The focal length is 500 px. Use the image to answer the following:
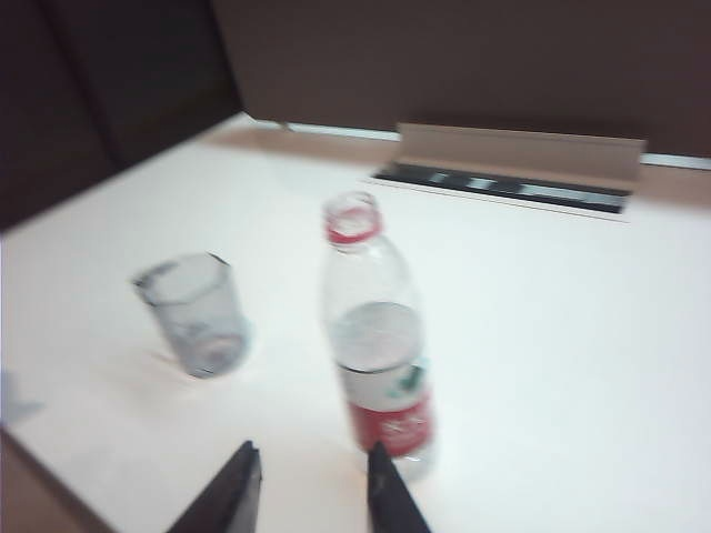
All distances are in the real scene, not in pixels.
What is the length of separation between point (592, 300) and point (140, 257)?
0.583 m

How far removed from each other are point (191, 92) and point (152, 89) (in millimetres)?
83

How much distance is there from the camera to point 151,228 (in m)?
0.782

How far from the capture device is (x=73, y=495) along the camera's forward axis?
0.411 metres

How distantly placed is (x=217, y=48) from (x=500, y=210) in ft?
2.377

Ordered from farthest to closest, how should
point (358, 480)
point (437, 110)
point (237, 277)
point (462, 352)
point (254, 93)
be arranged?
1. point (254, 93)
2. point (437, 110)
3. point (237, 277)
4. point (462, 352)
5. point (358, 480)

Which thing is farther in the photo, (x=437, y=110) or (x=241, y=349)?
(x=437, y=110)

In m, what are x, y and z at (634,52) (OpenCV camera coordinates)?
(0.317, -0.247, 0.589)

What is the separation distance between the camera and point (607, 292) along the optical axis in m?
0.496

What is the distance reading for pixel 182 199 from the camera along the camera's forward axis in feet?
2.783

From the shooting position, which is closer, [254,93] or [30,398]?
[30,398]

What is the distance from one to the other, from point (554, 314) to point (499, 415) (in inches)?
5.17

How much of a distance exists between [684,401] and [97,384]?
532 millimetres

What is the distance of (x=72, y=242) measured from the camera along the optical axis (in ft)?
2.592

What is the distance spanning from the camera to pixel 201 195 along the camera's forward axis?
84.8cm

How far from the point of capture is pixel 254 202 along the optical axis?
0.793 meters

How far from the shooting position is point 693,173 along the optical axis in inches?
25.16

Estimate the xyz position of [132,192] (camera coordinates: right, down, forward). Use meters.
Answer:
(-0.410, -0.129, 0.908)

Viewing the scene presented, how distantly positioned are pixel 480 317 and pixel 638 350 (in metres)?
0.137

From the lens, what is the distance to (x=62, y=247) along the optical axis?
30.78 inches

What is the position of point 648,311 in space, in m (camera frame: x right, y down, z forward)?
(0.263, 0.043, 0.466)

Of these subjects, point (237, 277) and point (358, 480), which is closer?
point (358, 480)

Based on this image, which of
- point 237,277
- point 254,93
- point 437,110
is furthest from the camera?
point 254,93
